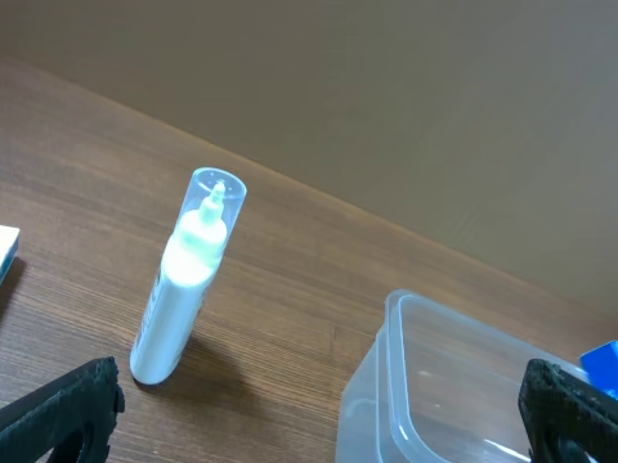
Looking at this photo, what's the depth of the spot at pixel (564, 221), in centimeters?
=> Depth: 61.1 centimeters.
Which of the two, the spot at pixel (511, 145) or the spot at pixel (415, 414), is further from the camera?
=> The farther one is the spot at pixel (511, 145).
the depth at the spot at pixel (389, 221), in centimeters?
=> Estimated at 63.3 centimeters.
Range to the spot at pixel (428, 356), in centimeters?
=> Its depth is about 29.8 centimeters.
Of the two, the spot at pixel (39, 299) and the spot at pixel (609, 318), which one is farther back?
=> That would be the spot at pixel (609, 318).
